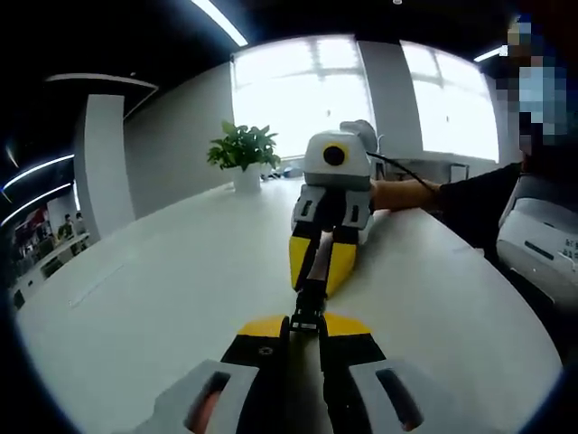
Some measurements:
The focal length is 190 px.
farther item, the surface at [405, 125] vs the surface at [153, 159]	The surface at [153, 159].
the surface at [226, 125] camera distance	3 feet.
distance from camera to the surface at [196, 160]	8 feet.
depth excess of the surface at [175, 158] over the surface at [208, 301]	7 feet.
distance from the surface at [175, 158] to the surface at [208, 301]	10 feet.
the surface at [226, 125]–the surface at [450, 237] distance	3 feet.
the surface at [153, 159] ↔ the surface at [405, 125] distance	13 feet.
